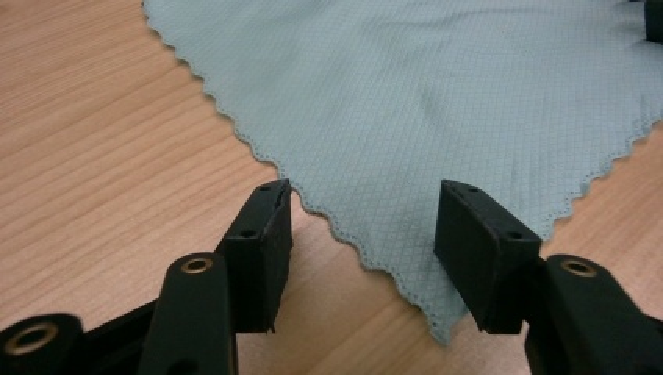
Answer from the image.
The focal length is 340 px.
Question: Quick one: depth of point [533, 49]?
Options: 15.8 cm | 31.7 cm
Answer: 15.8 cm

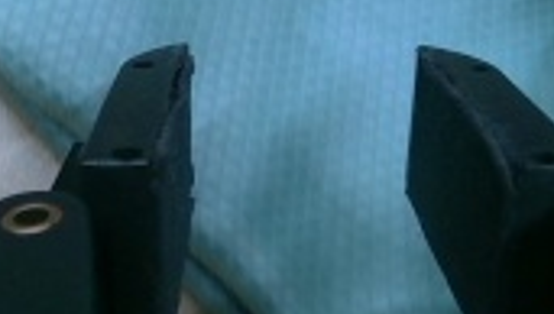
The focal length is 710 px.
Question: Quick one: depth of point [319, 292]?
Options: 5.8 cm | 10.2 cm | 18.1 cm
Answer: 10.2 cm

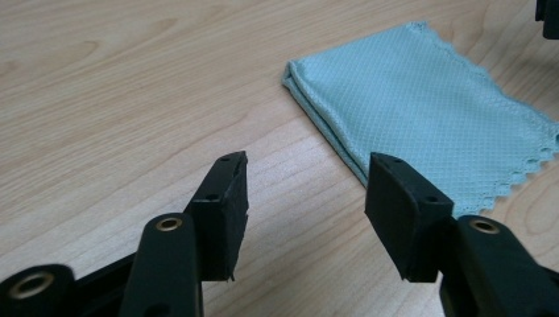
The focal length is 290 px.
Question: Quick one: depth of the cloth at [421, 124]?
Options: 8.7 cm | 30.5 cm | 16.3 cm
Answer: 16.3 cm

